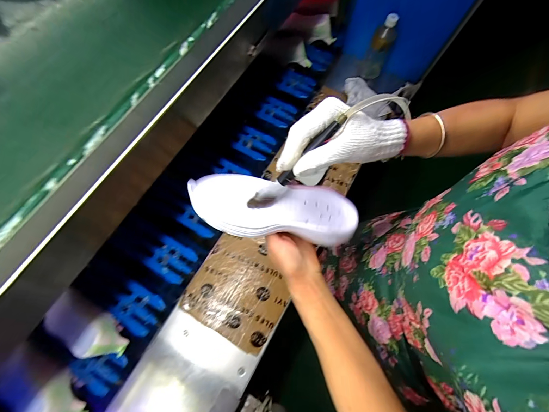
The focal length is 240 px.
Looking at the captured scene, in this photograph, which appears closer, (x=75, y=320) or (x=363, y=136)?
(x=363, y=136)

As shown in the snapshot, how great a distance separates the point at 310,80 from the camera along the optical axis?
0.820m

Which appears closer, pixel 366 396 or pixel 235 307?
pixel 366 396

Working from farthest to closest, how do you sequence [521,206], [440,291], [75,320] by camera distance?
[75,320] > [440,291] > [521,206]

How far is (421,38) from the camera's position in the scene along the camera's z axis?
0.613 m

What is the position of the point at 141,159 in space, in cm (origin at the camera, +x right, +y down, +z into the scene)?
(-36.2, -12.5, 66.5)

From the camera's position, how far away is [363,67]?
719 millimetres

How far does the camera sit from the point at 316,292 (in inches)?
12.98

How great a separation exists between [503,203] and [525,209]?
0.016 meters

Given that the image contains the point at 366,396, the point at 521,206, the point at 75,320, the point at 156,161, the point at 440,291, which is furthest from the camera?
the point at 156,161

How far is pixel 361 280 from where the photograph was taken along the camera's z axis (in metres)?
0.409

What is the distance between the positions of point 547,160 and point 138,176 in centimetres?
75.6

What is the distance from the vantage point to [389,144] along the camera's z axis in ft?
0.952

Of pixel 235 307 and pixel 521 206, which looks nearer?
pixel 521 206

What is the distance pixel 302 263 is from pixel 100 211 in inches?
21.71

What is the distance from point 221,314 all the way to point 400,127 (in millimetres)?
534

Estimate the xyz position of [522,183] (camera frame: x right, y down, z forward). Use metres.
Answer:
(0.183, -0.016, 0.180)

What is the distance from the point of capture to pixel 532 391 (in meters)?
0.133

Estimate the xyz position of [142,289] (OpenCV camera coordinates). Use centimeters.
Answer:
(-34.2, 21.5, 63.2)

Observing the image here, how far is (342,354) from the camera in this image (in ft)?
0.989

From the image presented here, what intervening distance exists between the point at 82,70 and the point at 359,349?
0.511 metres

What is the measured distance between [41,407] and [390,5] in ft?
3.483

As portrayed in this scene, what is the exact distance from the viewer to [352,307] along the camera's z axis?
0.418m
